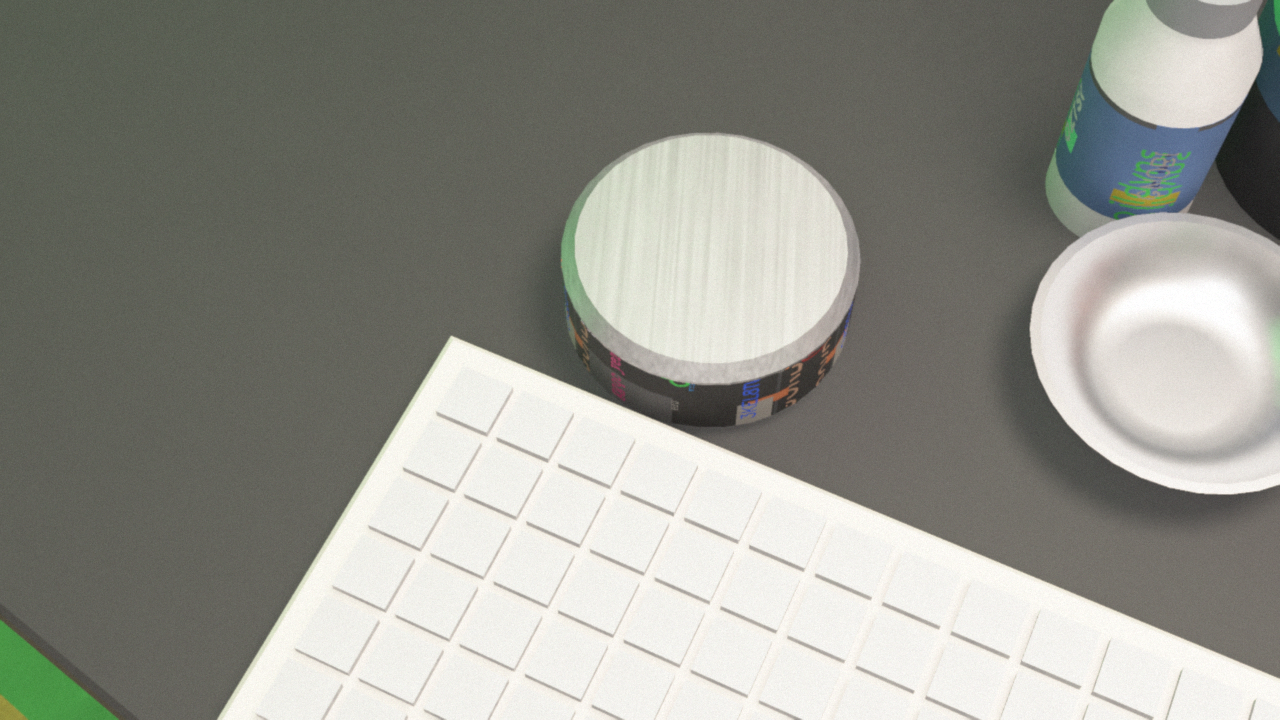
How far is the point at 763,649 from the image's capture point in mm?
418

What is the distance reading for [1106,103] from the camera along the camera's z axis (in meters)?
0.45

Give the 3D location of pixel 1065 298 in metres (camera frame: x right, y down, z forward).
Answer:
(0.124, -0.018, 0.474)

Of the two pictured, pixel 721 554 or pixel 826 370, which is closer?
pixel 721 554

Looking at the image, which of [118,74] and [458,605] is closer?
[458,605]

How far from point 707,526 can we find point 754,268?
0.07 m

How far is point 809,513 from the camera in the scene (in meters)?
0.44

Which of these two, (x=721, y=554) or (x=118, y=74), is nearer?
(x=721, y=554)

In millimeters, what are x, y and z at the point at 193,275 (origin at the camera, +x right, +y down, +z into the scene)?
(-136, -26, 496)

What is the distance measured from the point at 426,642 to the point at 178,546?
0.08 meters

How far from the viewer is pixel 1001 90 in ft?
1.74

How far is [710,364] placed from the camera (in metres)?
0.44

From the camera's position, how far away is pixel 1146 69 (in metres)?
0.44

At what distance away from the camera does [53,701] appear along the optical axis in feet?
3.06

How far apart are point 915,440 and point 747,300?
0.07 m

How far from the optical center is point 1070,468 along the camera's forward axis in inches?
18.20

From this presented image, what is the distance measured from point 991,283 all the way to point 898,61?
89mm
